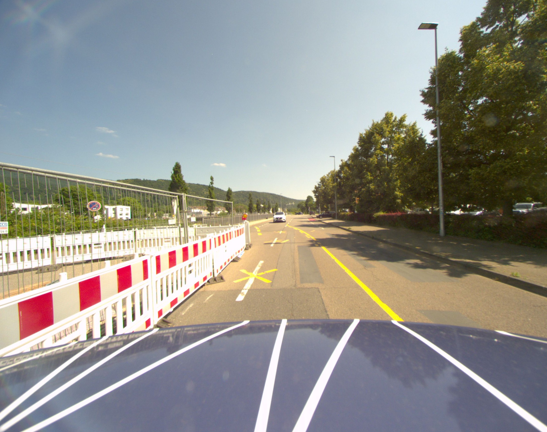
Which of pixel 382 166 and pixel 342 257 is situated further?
pixel 382 166

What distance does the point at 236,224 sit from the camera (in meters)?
28.7

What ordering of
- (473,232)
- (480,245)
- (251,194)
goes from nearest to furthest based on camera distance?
(480,245) → (473,232) → (251,194)

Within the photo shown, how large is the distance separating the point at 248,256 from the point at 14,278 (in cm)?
701

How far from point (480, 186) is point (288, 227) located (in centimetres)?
1591

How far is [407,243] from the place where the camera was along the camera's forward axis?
9478 millimetres

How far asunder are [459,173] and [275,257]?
30.5 feet

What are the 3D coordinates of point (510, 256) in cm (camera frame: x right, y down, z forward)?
(725, 124, 615)

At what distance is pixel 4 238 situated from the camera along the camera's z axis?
36.3 feet

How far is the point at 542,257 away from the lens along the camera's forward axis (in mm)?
5772

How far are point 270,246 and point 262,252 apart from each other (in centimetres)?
141

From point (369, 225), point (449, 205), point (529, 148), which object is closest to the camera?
point (529, 148)

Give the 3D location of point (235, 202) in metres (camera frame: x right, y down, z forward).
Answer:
(-5.76, -2.07, 32.97)

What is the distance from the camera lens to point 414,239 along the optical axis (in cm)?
1003

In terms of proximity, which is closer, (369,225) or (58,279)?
(58,279)

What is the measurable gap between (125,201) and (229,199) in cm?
2985

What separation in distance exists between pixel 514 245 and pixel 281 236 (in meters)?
10.8

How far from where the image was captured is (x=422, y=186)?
36.9 ft

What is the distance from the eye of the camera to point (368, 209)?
25.8 meters

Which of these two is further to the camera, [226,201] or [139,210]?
[226,201]

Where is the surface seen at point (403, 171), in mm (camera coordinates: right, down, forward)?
(8101, -2746, 12745)

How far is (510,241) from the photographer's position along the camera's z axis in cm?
705

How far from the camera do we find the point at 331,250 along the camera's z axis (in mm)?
8975
